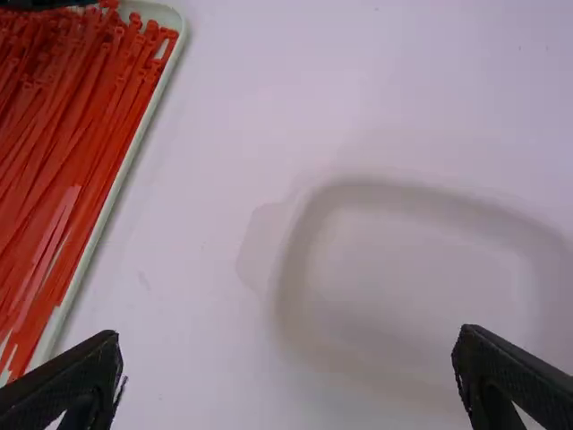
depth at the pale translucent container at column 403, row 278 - 251 millimeters
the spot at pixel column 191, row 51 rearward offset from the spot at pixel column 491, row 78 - 44 millimeters
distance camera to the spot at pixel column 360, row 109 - 294 millimeters
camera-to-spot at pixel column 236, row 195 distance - 287 millimeters
